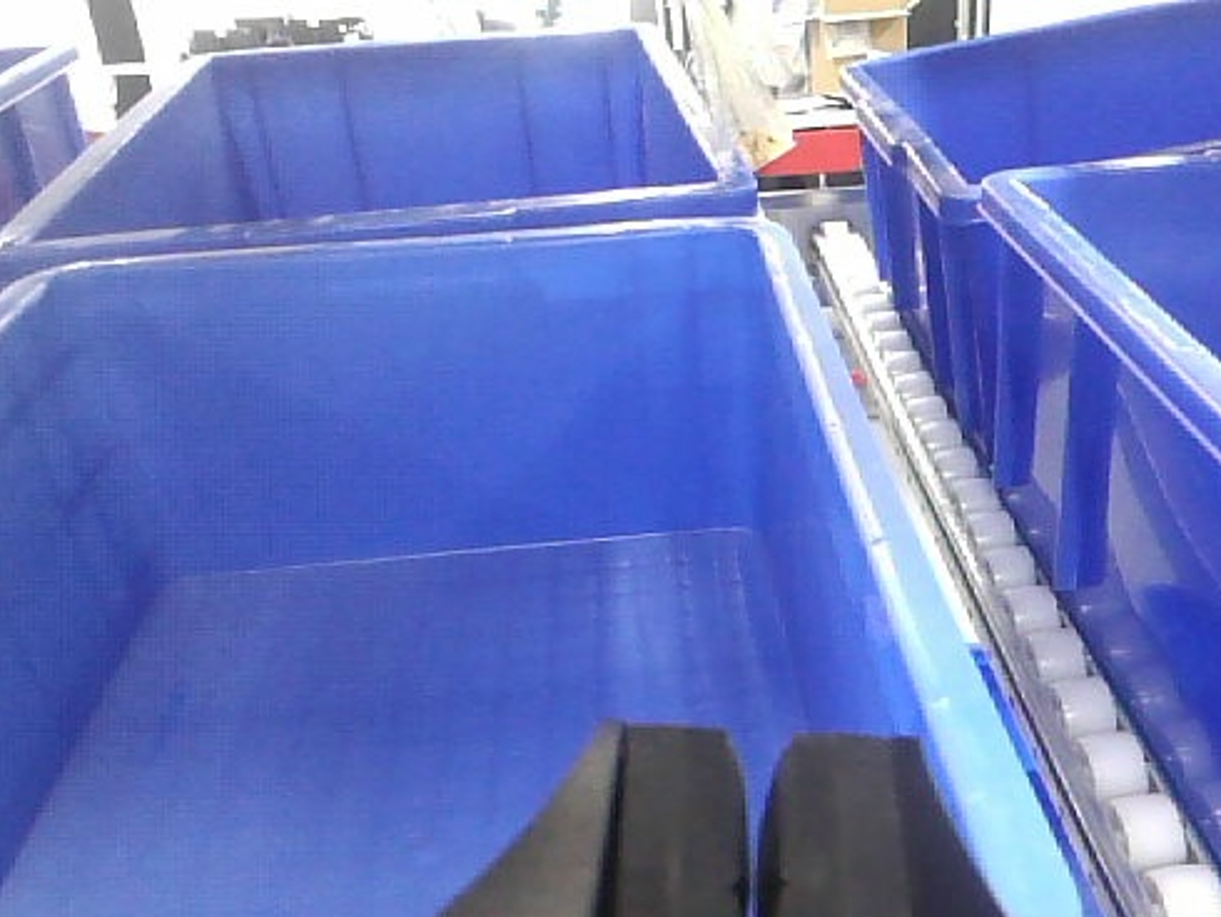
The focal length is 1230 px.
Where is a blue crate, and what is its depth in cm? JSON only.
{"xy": [479, 135], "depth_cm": 101.2}
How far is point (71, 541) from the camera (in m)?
0.522
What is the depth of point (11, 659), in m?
0.470
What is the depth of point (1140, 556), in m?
0.495
